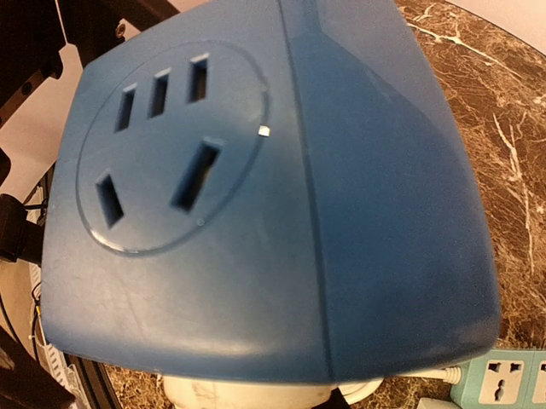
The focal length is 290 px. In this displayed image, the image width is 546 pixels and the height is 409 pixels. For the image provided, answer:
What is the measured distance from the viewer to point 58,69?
0.10 metres

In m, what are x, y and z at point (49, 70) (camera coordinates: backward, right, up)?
(-0.095, -0.096, 0.060)

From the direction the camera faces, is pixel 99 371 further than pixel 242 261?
Yes

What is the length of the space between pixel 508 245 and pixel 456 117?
0.468 ft

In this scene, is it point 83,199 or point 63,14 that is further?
point 63,14

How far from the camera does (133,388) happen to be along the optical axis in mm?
261

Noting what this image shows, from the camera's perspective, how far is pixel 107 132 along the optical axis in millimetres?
38

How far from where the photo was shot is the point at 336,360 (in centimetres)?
2.1

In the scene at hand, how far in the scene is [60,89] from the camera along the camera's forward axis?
0.42 meters

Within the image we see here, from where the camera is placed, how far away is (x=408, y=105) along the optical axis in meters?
0.03

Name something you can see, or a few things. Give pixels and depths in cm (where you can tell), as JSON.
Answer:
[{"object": "white plug", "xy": [248, 399]}, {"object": "socket", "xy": [273, 196], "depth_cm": 2.6}]

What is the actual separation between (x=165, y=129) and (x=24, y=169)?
68.0cm

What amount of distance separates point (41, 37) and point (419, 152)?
135 millimetres

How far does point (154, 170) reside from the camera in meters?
0.03

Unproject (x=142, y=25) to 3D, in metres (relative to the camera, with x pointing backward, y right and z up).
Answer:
(-0.070, -0.036, 0.053)

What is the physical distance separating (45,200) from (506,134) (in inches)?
27.90

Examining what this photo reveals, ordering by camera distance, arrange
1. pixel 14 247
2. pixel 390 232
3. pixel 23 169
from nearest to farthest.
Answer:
pixel 390 232, pixel 14 247, pixel 23 169

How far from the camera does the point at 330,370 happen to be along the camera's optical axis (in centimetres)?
2.1
